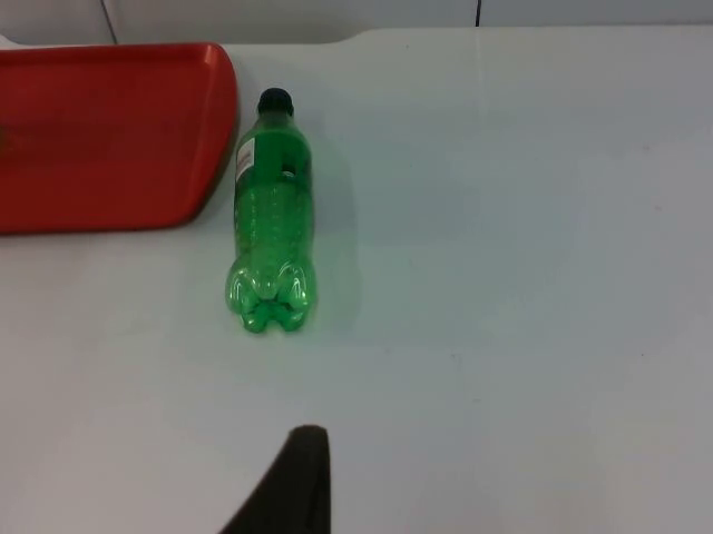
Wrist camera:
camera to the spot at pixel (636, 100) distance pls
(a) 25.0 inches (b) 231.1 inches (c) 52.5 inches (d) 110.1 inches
a

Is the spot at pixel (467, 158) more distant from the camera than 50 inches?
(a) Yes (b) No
b

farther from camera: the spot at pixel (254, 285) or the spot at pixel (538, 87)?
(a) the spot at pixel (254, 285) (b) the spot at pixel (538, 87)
b

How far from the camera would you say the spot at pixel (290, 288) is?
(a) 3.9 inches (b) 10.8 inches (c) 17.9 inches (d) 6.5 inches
c

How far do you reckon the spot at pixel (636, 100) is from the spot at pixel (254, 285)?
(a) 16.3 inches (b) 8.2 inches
a

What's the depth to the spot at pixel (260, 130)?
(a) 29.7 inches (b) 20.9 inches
b

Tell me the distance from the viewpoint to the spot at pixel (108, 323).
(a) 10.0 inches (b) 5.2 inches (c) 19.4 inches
c

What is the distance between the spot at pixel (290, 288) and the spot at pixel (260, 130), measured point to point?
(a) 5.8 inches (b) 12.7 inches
a

